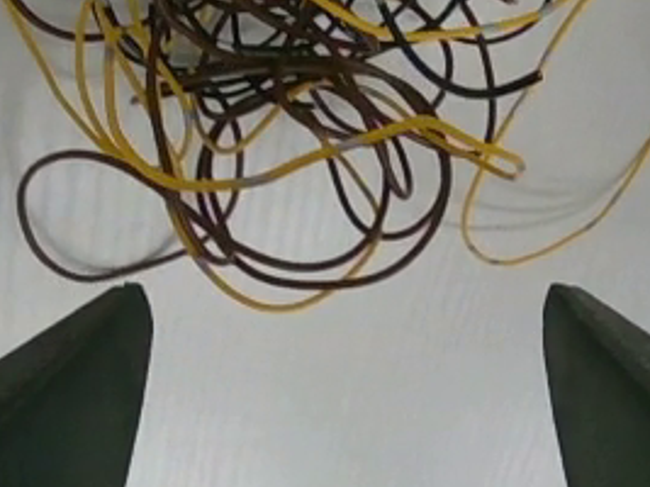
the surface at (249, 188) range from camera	244 mm
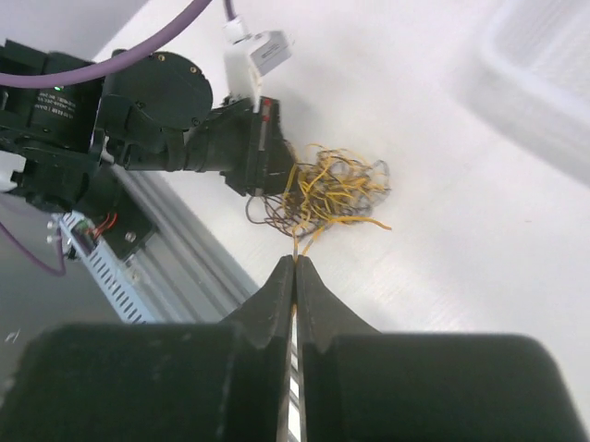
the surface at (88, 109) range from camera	263 mm
